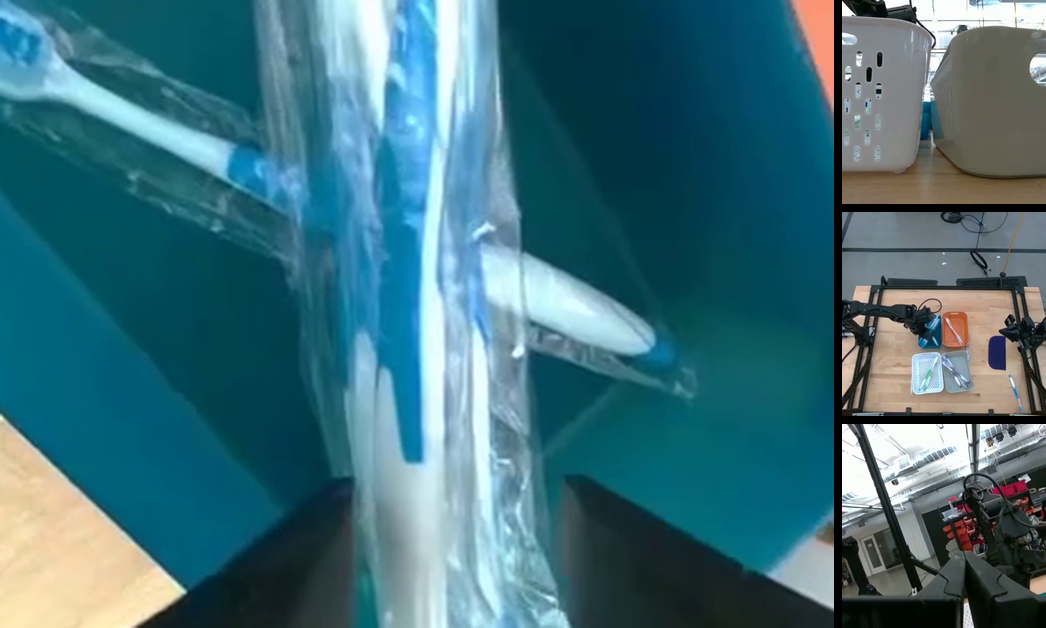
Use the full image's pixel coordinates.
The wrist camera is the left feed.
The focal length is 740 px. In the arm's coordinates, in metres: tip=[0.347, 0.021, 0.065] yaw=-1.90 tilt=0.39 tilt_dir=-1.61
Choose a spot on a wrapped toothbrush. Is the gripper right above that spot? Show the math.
Wrapped toothbrush: at (424, 618)
Where the gripper would land: (452, 502)
Error right in the picture ≈ -0.007 m
Error up in the picture ≈ -0.012 m
Picture right, in the arm's axes = (cos(yaw), sin(yaw)) = (cos(-1.90), sin(-1.90)) = (-0.323, -0.946)
Picture up, in the arm's axes = (-sin(yaw), cos(yaw)) = (0.946, -0.323)
Move = error right × picture right + error up × picture up = -0.007 × (-0.323, -0.946) + (-0.012) × (0.946, -0.323) = (-0.009, 0.010) m
New position = tip + move = (0.347, 0.021) + (-0.009, 0.010) = (0.338, 0.031) m
Distance to move = √((-0.009)² + 0.010²) = 0.013 m
Lined up (within 0.02 m)? 0.013 < 0.02, so yes
